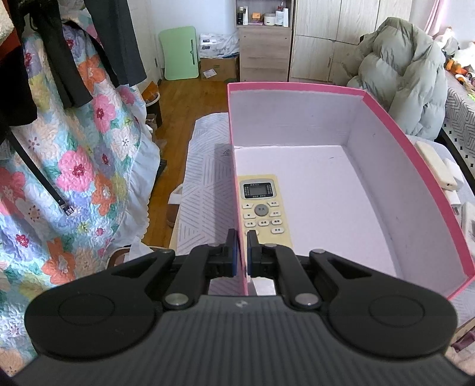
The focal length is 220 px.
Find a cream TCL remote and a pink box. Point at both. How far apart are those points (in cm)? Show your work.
Cream TCL remote: at (261, 204), depth ≈ 25.4 cm
Pink box: at (362, 197), depth ≈ 27.9 cm
Offset in the image plane ≈ 14.7 cm
Depth offset = 27.9 − 25.4 = 2.5 cm
Straight-line distance = √(offset in the image plane² + depth offset²) = √(14.7² + 2.5²) = 14.9 cm
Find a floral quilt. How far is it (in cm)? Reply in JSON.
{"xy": [85, 149], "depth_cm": 61.1}
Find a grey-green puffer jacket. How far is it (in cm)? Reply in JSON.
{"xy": [396, 63], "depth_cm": 68.4}
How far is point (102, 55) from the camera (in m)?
0.68
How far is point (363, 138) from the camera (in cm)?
29.1
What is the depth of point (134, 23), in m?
1.31
